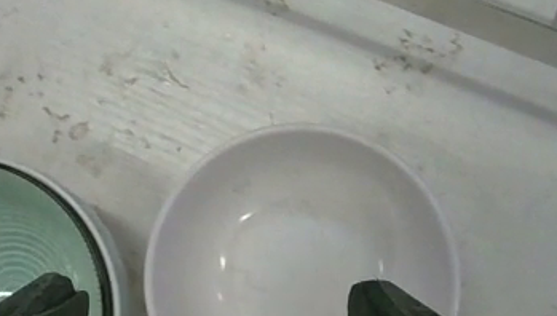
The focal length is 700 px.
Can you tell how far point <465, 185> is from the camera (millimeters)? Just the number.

296

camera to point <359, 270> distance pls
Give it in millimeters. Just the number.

290

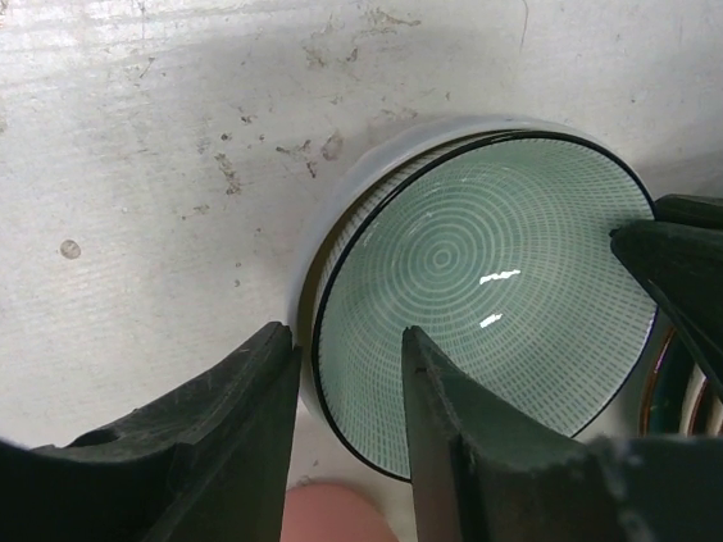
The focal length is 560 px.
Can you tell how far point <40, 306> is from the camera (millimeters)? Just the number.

200

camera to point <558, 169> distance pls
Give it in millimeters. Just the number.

170

